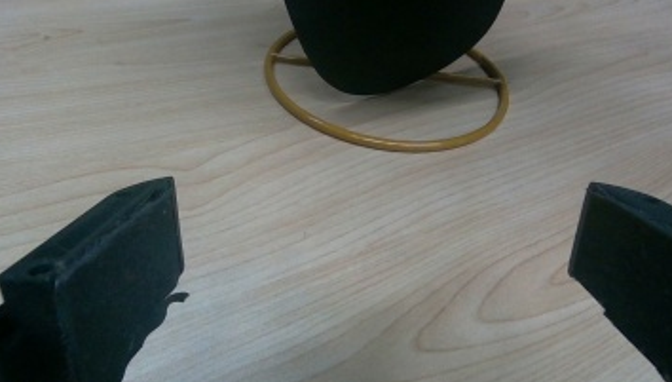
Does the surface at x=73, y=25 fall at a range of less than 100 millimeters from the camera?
no
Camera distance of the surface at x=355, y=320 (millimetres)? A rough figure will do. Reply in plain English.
Depth: 151 millimeters.
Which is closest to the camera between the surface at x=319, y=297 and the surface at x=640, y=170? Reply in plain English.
It looks like the surface at x=319, y=297 is nearer.
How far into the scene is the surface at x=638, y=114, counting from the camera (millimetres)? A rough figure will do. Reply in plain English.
The camera is 270 millimeters from the surface at x=638, y=114.
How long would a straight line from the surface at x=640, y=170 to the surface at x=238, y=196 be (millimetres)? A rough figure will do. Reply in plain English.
It's about 219 millimeters.
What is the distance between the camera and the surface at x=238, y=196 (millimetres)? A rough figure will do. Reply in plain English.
Close to 188 millimeters.
